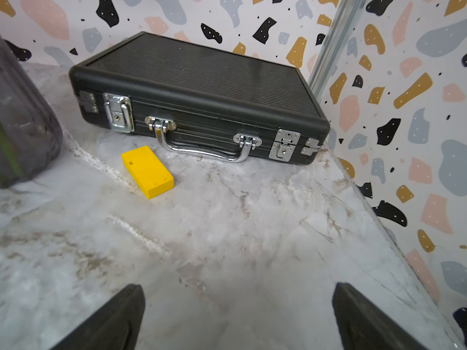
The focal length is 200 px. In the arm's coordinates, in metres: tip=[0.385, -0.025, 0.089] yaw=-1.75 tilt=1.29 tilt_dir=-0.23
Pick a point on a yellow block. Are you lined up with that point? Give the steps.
Yellow block: at (147, 171)
Going straight down, the gripper lands at: (221, 334)
Offset right in the image ≈ -0.089 m
Offset up in the image ≈ 0.122 m
Image right, in the arm's axes = (cos(yaw), sin(yaw)) = (cos(-1.75), sin(-1.75)) = (-0.178, -0.984)
Image up, in the arm's axes = (-sin(yaw), cos(yaw)) = (0.984, -0.178)
Move = offset right × image right + offset up × image up = -0.089 × (-0.178, -0.984) + 0.122 × (0.984, -0.178) = (0.136, 0.066) m
Goal = tip + move = (0.385, -0.025) + (0.136, 0.066) = (0.521, 0.041) m
Length of the move = √(0.136² + 0.066²) = 0.151 m
Lined up (within 0.02 m)? 0.151 ≥ 0.02, so no
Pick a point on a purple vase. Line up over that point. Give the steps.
Purple vase: at (2, 125)
Going straight down, the gripper lands at: (221, 334)
Offset right in the image ≈ -0.184 m
Offset up in the image ≈ 0.101 m
Image right, in the arm's axes = (cos(yaw), sin(yaw)) = (cos(-1.75), sin(-1.75)) = (-0.178, -0.984)
Image up, in the arm's axes = (-sin(yaw), cos(yaw)) = (0.984, -0.178)
Move = offset right × image right + offset up × image up = -0.184 × (-0.178, -0.984) + 0.101 × (0.984, -0.178) = (0.132, 0.163) m
Goal = tip + move = (0.385, -0.025) + (0.132, 0.163) = (0.517, 0.138) m
Length of the move = √(0.132² + 0.163²) = 0.210 m
Lined up to begin with (within 0.02 m)? 0.210 ≥ 0.02, so no
